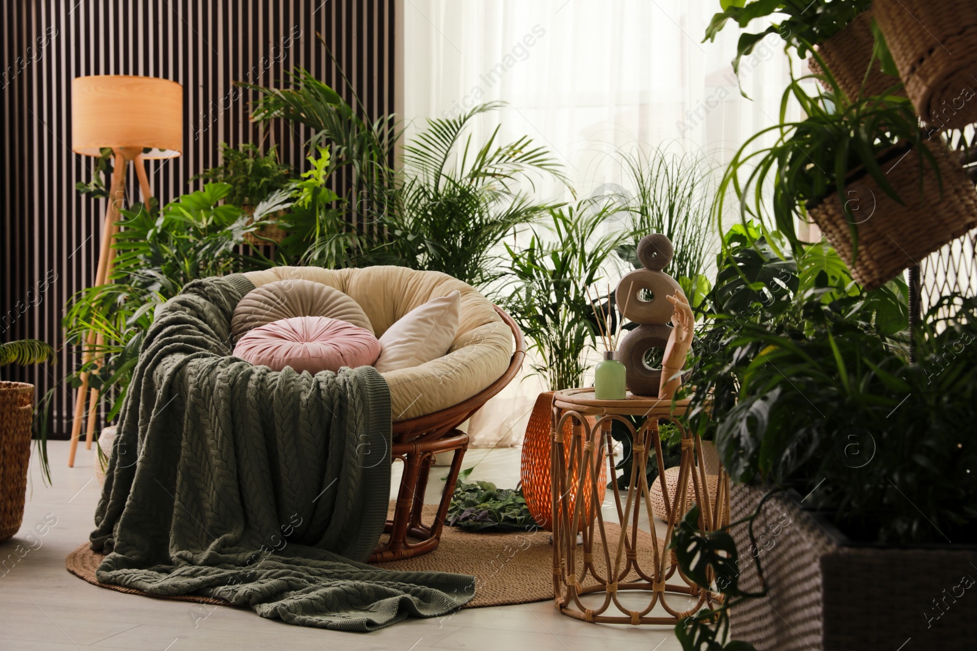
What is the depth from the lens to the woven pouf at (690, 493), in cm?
290.0
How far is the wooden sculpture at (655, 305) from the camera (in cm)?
200.2
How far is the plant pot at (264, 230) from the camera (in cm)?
395.7
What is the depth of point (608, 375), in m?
1.894
